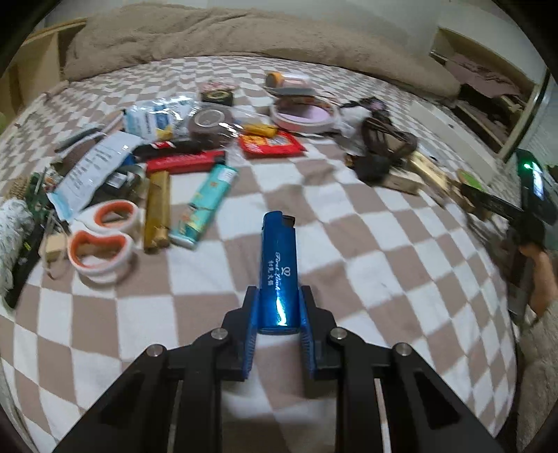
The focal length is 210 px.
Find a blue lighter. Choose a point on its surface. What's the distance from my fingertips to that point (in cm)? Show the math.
Where the fingertips would meet: at (276, 295), depth ≈ 13.1 cm
Blue lighter: at (279, 268), depth ≈ 12.2 cm
Forward = object depth - fingertip depth = 12.2 - 13.1 = -0.9 cm
Right of the fingertips ≈ 0.2 cm
Down from the fingertips ≈ -1.8 cm
Total distance = √(forward² + right² + down²) = √((-0.9)² + 0.2² + (-1.8)²) = 2.0 cm
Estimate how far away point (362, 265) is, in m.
0.14
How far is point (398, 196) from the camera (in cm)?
20.3
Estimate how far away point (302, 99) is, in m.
0.26
